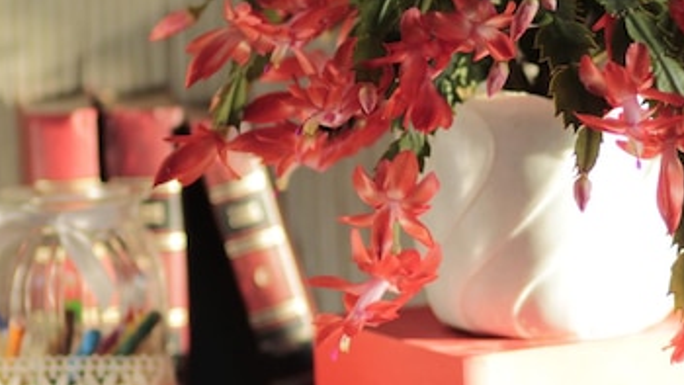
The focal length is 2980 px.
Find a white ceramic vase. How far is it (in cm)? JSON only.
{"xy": [542, 229], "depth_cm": 166.5}
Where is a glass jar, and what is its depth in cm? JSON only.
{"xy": [69, 358], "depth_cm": 175.4}
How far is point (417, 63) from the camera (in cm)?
151.8
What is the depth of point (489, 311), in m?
1.683
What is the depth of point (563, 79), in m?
1.513
